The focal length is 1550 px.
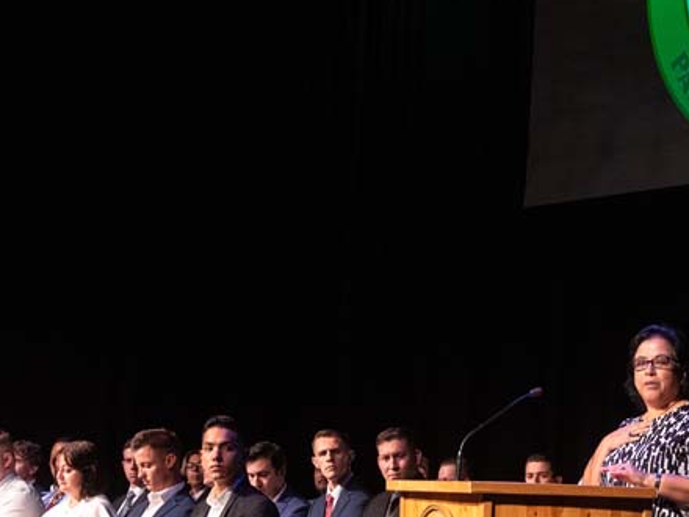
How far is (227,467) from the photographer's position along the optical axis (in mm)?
6294

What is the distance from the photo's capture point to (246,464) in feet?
24.7

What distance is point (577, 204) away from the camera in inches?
327

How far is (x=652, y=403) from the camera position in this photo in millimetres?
4494

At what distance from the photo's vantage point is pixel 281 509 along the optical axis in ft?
24.3

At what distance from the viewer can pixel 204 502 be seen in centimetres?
644

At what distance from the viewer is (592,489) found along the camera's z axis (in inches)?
164

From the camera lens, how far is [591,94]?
316 inches

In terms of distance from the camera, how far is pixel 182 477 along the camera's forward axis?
7.21 metres
